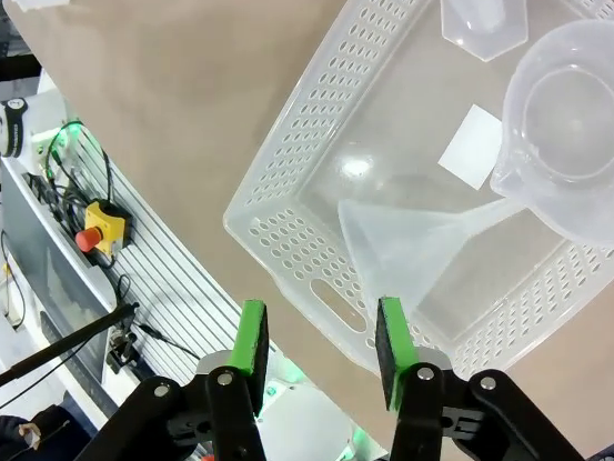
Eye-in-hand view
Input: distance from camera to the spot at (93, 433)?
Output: Around 47.8 in.
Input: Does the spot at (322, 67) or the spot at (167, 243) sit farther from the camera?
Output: I'd go with the spot at (167, 243).
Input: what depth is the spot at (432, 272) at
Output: 12.2 in, roughly.
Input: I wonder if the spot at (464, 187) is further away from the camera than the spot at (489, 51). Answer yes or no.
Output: yes
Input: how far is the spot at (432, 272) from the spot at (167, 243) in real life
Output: Roughly 20.1 in in a straight line.
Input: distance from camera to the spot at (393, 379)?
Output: 4.2 in.
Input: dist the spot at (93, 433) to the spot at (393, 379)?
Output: Approximately 60.9 in.
